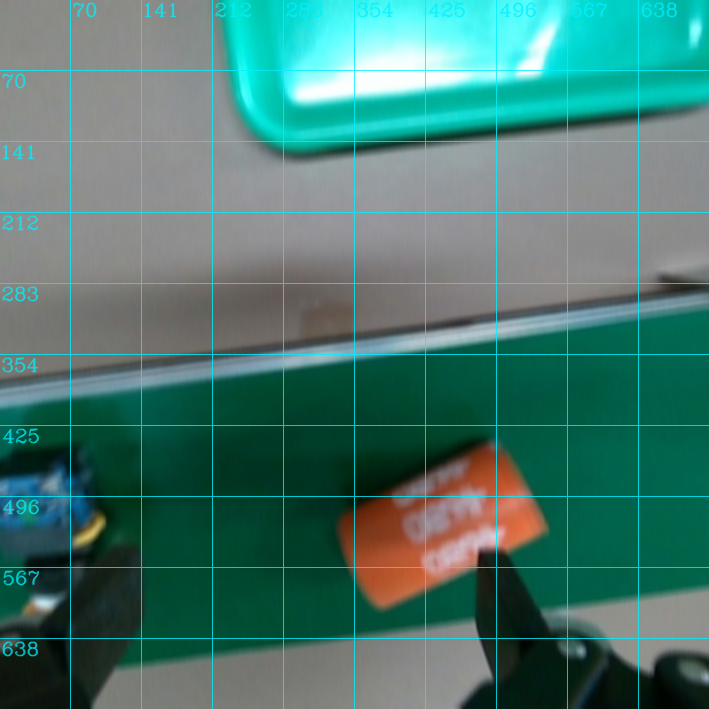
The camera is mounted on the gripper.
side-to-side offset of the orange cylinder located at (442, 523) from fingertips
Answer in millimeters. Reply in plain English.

Lining my fingers up with the orange cylinder located at (442, 523) takes a sideways move of 48 millimetres to the right.

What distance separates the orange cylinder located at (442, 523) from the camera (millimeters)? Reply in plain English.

From the lens, the orange cylinder located at (442, 523) is about 232 millimetres away.

